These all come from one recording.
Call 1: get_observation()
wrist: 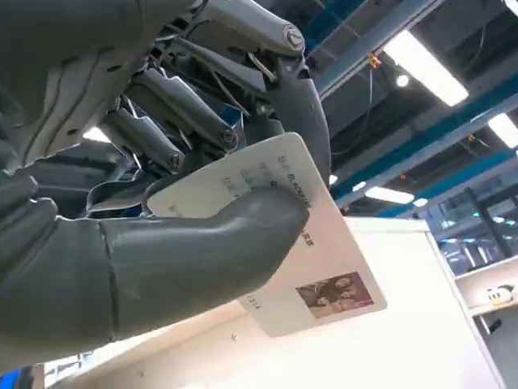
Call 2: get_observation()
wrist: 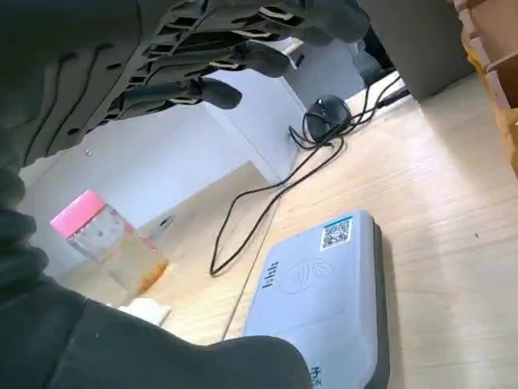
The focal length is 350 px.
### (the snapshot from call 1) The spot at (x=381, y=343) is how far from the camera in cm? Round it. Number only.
26

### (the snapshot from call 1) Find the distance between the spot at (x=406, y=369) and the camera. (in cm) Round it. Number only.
26

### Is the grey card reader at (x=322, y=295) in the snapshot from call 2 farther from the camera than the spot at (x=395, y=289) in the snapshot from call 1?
no

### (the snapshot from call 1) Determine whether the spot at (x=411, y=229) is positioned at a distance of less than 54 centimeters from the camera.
yes

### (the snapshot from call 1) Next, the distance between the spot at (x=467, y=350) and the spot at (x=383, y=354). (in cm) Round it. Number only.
13

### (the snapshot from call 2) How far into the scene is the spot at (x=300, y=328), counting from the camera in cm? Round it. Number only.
18

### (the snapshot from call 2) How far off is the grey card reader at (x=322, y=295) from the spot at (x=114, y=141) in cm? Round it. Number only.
58

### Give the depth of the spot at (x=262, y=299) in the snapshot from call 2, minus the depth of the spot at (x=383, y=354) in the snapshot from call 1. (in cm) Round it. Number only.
-4

